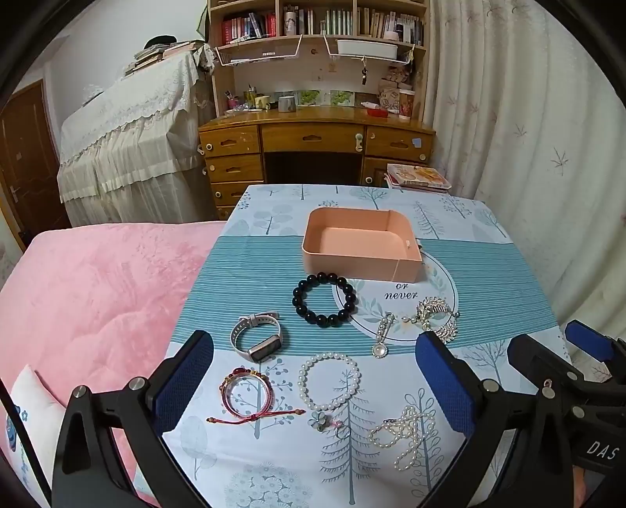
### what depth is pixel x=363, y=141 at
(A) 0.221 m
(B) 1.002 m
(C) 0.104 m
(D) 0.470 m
B

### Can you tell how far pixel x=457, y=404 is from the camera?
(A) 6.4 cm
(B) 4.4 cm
A

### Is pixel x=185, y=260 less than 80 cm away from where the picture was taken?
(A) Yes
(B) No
A

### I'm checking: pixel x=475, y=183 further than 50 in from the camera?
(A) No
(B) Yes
A

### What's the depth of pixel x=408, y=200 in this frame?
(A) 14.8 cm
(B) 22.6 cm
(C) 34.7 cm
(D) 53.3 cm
D

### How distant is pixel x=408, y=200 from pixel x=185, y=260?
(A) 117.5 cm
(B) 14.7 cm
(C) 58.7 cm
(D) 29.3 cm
C

